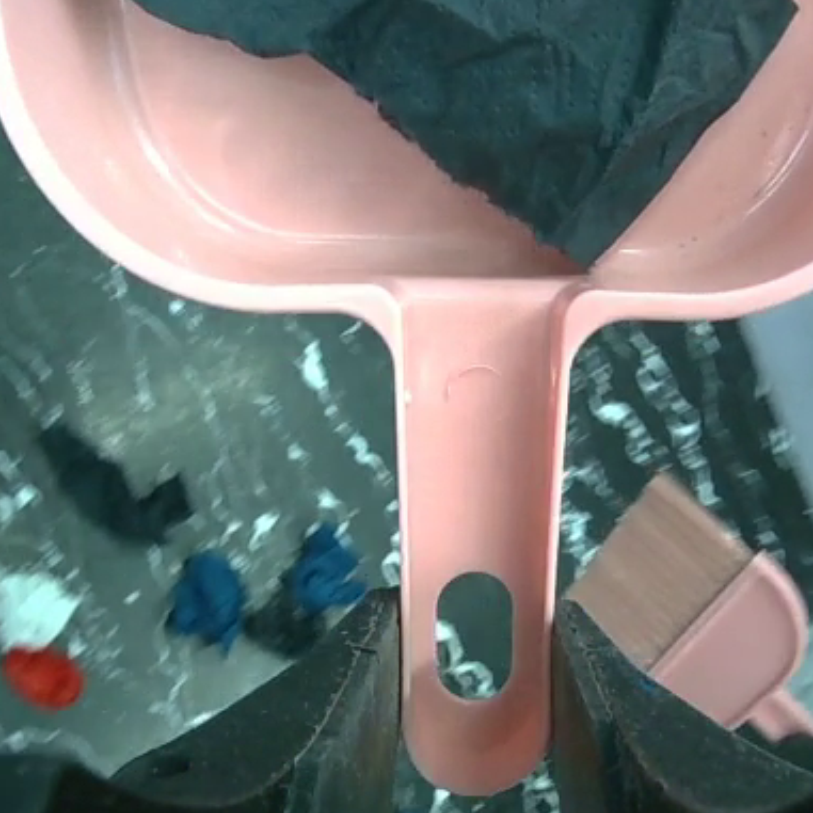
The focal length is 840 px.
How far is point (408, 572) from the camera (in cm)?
13.2
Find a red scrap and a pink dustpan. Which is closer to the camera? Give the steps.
Red scrap: pixel (43, 675), depth ≈ 41.4 cm
Pink dustpan: pixel (233, 176), depth ≈ 14.4 cm
Comparison: 14.4 < 41.4
Answer: pink dustpan
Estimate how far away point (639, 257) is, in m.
0.144
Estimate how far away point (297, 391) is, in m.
0.501
